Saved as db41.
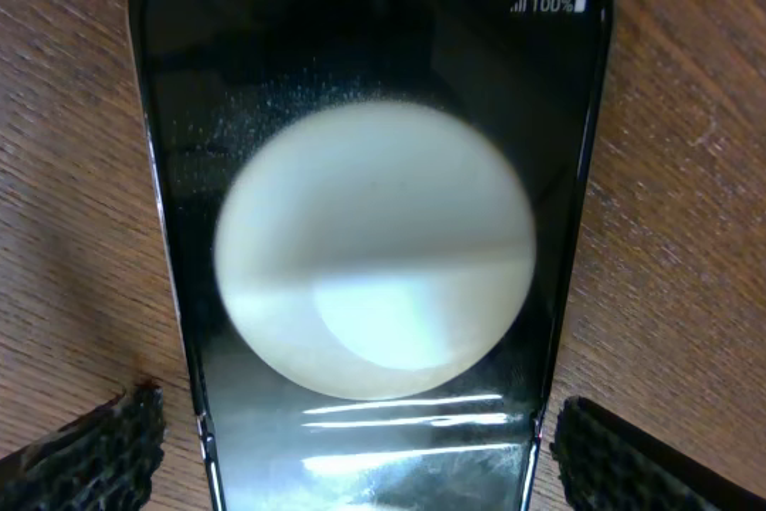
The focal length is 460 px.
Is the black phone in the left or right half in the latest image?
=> Left.
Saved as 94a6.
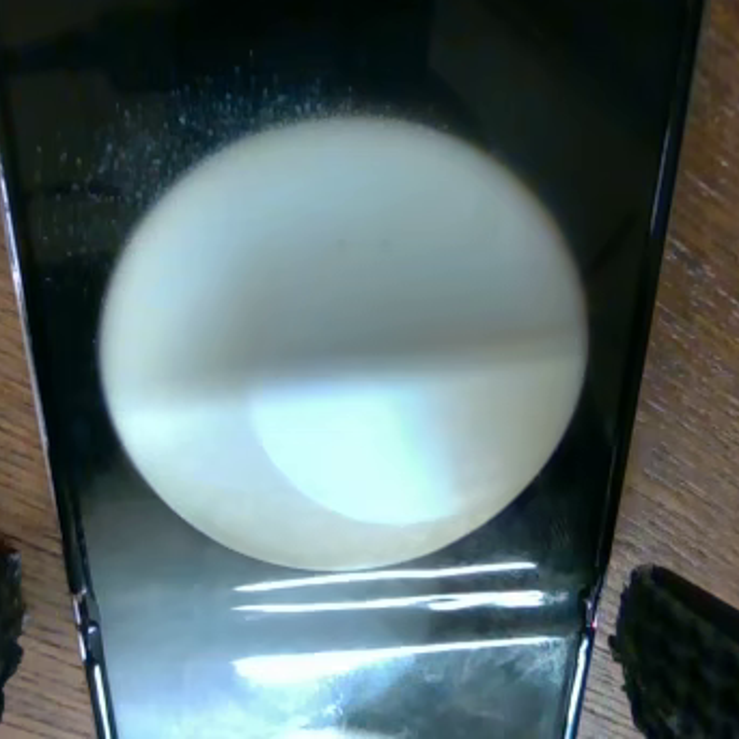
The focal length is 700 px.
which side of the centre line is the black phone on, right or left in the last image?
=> Left.
